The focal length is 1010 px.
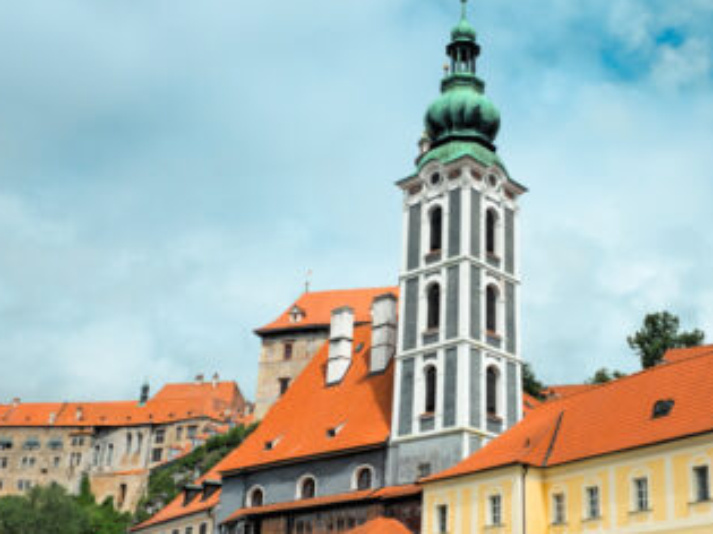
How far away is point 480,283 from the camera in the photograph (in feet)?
156

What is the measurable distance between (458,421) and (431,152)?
580 inches

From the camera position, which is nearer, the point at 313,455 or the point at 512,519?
the point at 512,519

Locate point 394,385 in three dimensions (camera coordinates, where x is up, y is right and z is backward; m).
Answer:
(-5.65, 1.90, -48.11)

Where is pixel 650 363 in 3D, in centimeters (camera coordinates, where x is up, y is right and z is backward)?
(-608, 1851, -6202)

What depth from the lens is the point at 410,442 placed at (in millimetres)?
45082

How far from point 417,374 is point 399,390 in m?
1.16

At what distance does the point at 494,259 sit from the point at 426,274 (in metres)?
3.44

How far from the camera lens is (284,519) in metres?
47.3

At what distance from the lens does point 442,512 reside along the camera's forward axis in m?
40.7

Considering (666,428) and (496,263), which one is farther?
(496,263)

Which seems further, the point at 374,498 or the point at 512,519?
the point at 374,498

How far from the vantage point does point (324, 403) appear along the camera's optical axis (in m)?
53.7

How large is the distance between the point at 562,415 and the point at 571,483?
4.69 metres

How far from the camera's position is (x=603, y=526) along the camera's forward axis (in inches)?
1351

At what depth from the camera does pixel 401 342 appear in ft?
159

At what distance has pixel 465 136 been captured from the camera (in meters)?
51.8

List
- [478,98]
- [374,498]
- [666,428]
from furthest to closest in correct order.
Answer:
[478,98]
[374,498]
[666,428]

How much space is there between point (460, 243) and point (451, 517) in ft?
44.2

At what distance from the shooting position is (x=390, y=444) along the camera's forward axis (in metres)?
45.9

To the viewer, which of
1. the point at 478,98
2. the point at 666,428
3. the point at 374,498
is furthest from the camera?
the point at 478,98

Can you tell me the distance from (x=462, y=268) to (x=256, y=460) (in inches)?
575

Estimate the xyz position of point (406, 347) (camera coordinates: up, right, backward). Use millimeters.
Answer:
(-3820, 2432, -47993)
